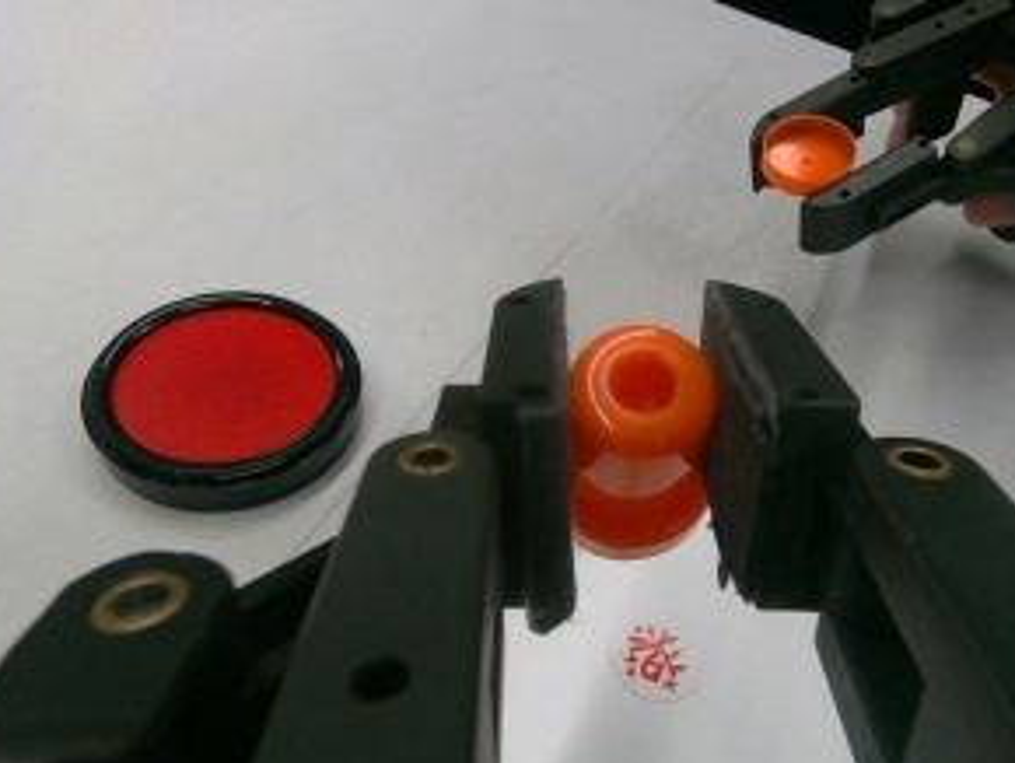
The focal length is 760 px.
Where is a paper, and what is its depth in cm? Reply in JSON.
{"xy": [680, 736], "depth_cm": 17.4}
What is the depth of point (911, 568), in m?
0.06
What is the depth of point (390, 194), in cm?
28.5
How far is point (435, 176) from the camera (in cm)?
29.7
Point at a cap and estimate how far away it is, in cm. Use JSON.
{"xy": [806, 152], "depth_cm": 22.4}
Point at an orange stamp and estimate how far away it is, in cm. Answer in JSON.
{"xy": [642, 435], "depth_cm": 9.4}
